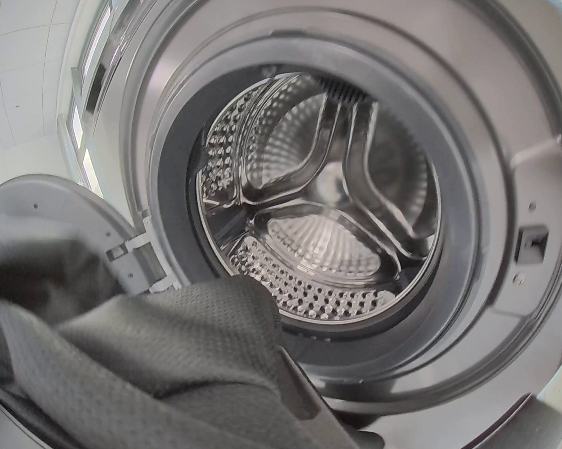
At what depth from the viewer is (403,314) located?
0.173 m

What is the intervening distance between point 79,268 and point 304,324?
338 mm

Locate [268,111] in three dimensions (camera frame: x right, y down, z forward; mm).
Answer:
(-21, -248, 403)

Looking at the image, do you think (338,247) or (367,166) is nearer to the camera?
(367,166)

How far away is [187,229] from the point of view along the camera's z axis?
267 mm

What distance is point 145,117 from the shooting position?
170 millimetres

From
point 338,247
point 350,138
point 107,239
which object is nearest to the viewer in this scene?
point 107,239

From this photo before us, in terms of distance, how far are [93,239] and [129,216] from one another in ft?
0.229

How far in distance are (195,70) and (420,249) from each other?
46.1cm

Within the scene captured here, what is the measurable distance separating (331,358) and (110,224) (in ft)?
1.095

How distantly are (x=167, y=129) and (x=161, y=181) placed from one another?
6.7 cm

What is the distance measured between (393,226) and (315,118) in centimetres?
26.7

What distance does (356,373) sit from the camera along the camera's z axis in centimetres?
15.6

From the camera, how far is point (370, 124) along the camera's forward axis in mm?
333

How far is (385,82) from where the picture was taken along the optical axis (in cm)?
7.9

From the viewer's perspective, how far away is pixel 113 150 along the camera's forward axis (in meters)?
0.218

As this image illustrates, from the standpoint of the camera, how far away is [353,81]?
0.279 feet

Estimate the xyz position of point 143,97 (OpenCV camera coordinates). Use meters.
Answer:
(-0.140, -0.140, 0.158)

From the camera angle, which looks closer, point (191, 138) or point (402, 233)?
point (191, 138)

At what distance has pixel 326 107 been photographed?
36.0cm

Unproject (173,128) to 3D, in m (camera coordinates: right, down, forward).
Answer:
(-0.097, -0.092, 0.158)

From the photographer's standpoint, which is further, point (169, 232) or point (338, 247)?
point (338, 247)

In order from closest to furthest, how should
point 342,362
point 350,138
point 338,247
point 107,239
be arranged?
1. point 342,362
2. point 107,239
3. point 350,138
4. point 338,247
